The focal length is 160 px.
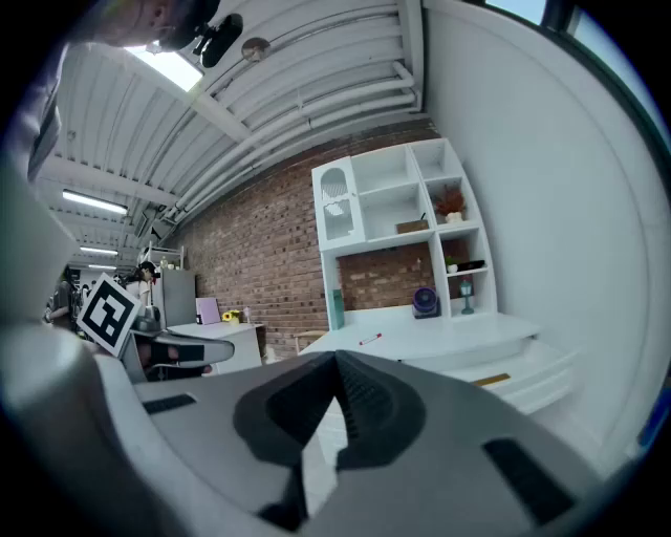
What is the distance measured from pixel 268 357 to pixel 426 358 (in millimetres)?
1518

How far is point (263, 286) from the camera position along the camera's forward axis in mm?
1504

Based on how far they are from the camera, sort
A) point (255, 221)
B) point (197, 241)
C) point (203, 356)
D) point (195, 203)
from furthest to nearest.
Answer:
point (197, 241)
point (195, 203)
point (255, 221)
point (203, 356)

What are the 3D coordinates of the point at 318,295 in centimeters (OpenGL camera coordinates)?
(-15.7, -21.4, -131.9)

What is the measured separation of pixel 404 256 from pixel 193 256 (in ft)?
9.727

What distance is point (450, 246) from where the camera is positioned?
0.978 m

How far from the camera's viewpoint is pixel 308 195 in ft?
4.649

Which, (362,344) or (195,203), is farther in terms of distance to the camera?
(195,203)

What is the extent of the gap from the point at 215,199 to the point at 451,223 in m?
2.888

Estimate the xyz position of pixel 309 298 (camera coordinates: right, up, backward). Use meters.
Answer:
(-0.233, -0.246, -1.340)

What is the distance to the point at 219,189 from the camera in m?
1.688

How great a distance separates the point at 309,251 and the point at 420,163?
117.2 cm

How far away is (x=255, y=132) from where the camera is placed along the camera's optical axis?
4.165ft

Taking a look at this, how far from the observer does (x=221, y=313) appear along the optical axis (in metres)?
1.699

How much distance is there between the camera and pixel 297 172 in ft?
4.883

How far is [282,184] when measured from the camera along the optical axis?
1.535 metres

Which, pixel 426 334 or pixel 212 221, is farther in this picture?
pixel 212 221
